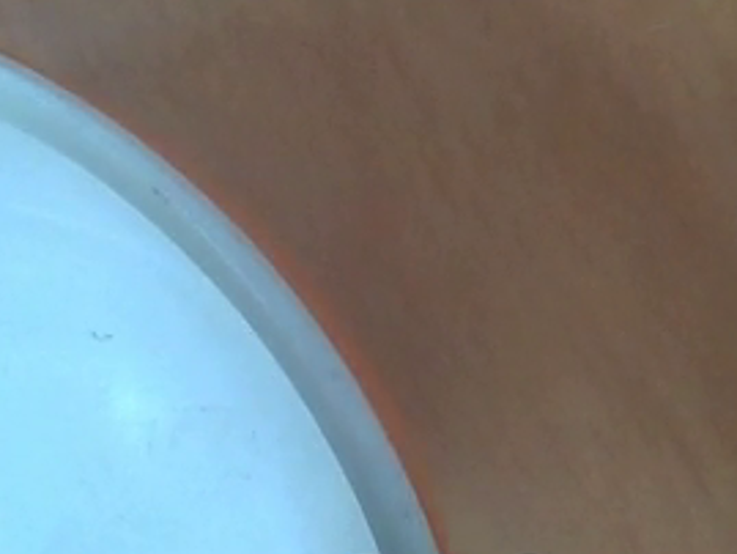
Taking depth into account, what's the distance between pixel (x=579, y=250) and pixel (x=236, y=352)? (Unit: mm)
Around 49 mm.
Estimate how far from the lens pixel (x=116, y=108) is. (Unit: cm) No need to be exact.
Close to 14 cm.
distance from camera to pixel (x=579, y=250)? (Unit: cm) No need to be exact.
It's about 14 cm away.
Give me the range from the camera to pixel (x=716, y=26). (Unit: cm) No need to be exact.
Its depth is about 13 cm.
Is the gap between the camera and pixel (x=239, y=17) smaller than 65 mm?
No
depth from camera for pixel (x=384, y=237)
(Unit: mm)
Approximately 142 mm.
